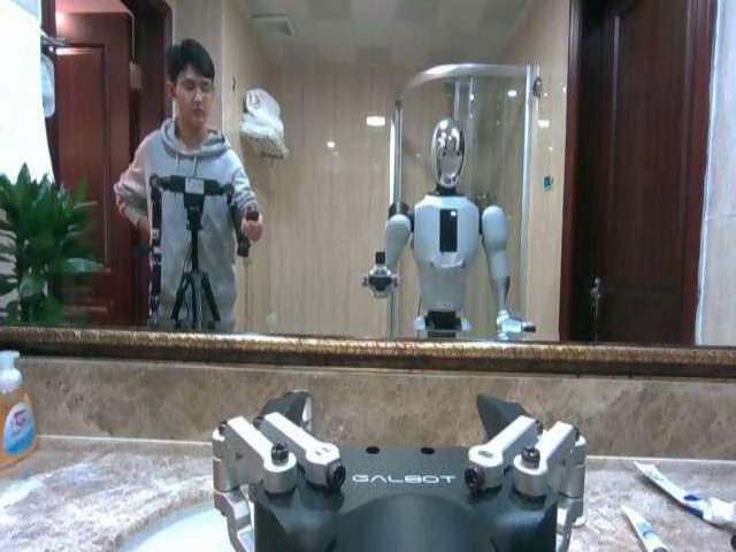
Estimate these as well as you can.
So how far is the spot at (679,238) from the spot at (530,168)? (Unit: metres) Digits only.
0.98
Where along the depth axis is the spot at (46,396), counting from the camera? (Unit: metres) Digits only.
0.47
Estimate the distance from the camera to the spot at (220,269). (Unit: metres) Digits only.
0.90
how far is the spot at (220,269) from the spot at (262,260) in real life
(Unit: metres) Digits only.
1.75
